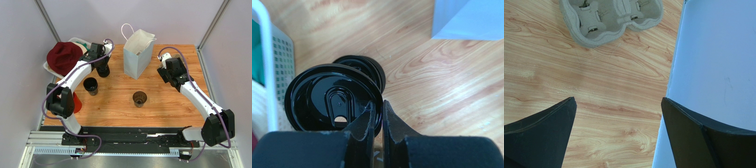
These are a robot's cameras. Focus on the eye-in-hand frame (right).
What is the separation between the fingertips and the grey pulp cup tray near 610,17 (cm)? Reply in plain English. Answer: From the fingertips, the distance to the grey pulp cup tray near 610,17 comes to 19cm.
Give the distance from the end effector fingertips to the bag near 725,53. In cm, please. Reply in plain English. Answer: Distance from the fingertips to the bag near 725,53: 39cm.
